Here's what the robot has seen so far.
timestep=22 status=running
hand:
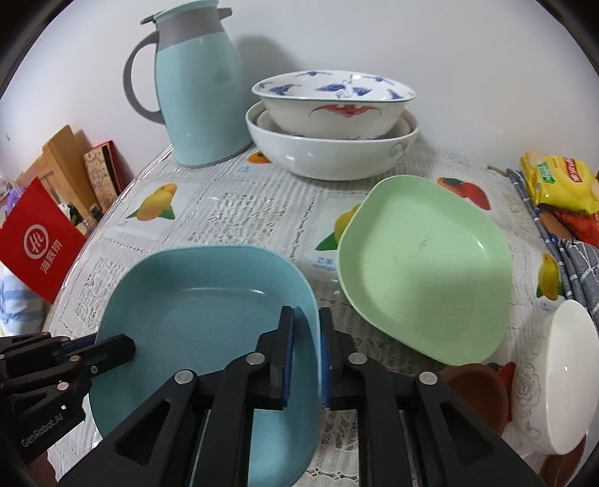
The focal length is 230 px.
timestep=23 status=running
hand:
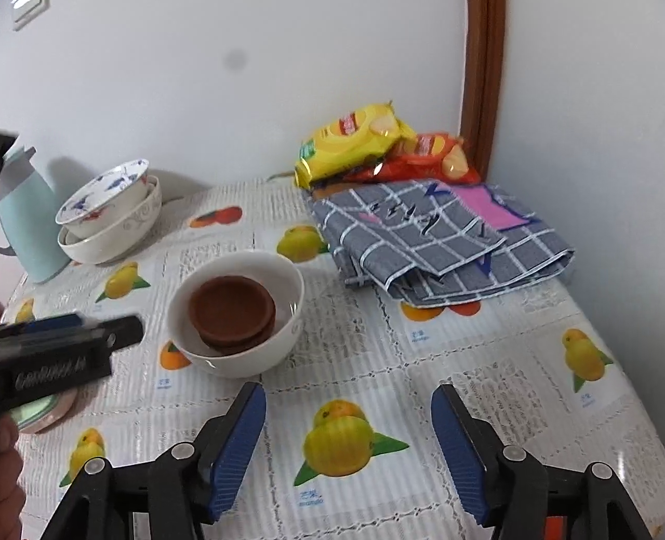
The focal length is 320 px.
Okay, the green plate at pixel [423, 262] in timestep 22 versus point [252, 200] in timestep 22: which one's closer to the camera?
the green plate at pixel [423, 262] in timestep 22
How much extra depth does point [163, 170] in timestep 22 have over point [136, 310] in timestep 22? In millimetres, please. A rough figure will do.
~157 millimeters
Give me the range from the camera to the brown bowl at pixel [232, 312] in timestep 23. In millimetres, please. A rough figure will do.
~259 millimeters
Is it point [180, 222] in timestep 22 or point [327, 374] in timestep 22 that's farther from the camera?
point [180, 222] in timestep 22
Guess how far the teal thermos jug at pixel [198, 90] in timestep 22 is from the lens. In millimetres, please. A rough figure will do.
~202 millimeters
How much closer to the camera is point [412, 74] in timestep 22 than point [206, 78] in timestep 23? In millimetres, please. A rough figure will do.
200 millimeters
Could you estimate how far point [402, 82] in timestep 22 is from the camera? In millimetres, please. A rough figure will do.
~252 millimeters
